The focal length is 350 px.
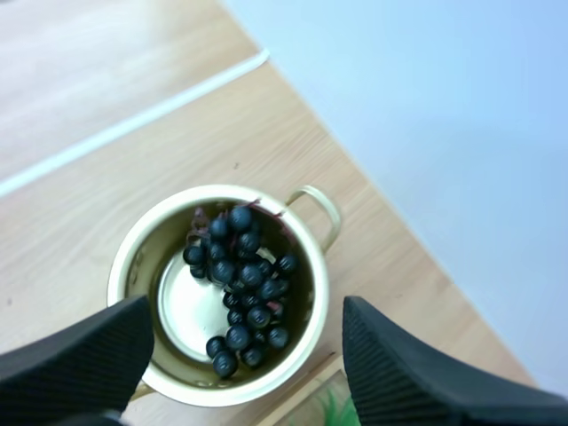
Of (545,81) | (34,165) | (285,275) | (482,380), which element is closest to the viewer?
(482,380)

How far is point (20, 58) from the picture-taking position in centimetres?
38.9

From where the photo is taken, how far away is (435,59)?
23.3 cm

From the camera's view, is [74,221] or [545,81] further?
[74,221]

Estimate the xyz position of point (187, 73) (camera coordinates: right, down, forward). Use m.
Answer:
(-0.118, -0.172, 0.410)

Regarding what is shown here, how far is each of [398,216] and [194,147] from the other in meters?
0.237

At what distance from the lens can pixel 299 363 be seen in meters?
0.250

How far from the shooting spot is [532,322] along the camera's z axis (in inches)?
11.73

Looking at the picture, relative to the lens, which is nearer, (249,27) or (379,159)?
(379,159)

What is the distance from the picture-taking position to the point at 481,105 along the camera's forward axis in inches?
8.79

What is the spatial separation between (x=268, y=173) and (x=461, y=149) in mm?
195

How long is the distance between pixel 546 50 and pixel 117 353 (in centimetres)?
23.4

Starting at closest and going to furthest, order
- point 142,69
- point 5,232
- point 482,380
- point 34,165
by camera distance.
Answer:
1. point 482,380
2. point 5,232
3. point 34,165
4. point 142,69

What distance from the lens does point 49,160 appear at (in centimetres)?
35.4

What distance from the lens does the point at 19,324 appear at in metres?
0.301

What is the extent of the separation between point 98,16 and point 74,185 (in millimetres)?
229

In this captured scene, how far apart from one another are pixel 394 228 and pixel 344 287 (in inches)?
3.46

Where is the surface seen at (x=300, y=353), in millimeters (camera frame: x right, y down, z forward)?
(10, 100, 251)

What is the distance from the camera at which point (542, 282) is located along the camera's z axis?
26.4 centimetres

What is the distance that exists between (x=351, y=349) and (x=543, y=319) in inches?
10.67

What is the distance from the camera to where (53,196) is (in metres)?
0.342

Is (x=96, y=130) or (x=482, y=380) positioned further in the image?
(x=96, y=130)

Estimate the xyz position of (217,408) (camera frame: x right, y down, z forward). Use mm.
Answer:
(-60, 168, 298)
